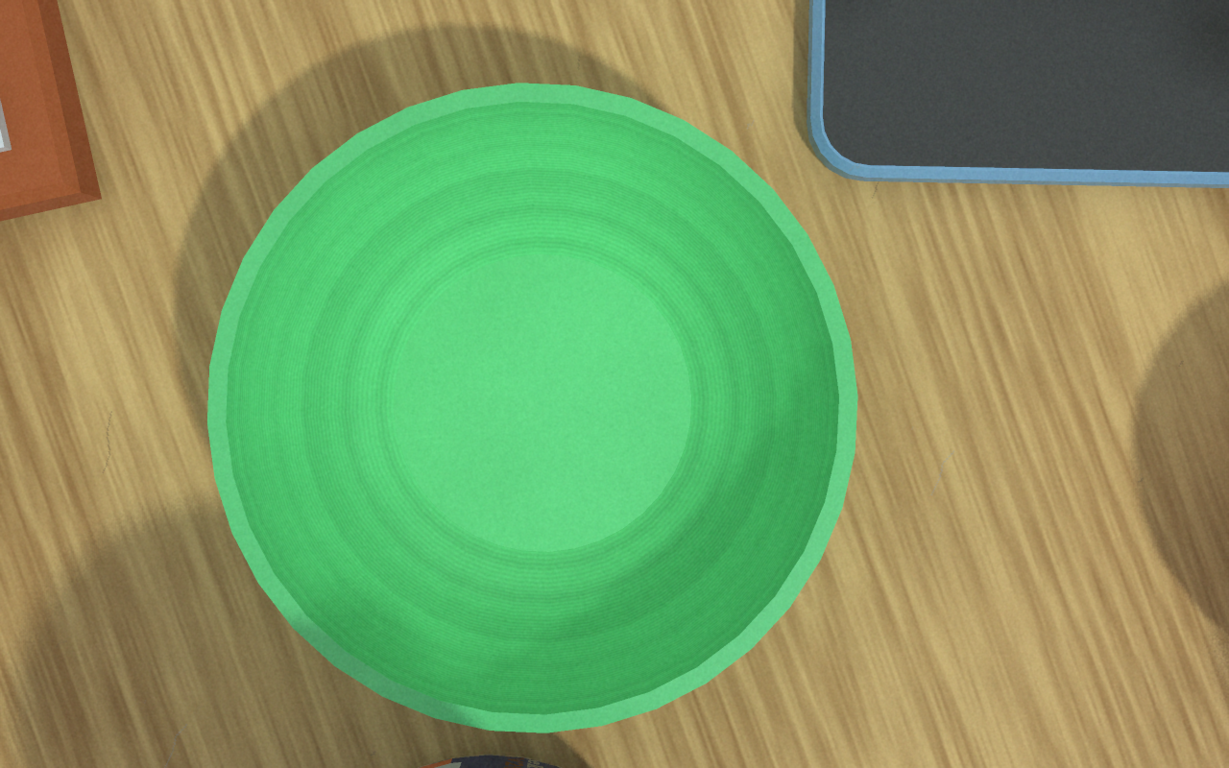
the spot at (709,209) depth estimate	9.1 inches
real distance the spot at (94,439) to the bowl at (532,407)	3.2 inches
the bowl at (532,407) depth	9.9 inches
depth at the spot at (246,568)	10.1 inches
true distance the spot at (246,568) to the spot at (570,569)	2.4 inches
the spot at (344,570) to the spot at (394,500) straight line	0.7 inches
dist the spot at (709,209) to the spot at (354,576)	3.5 inches
the spot at (570,569) depth estimate	9.8 inches
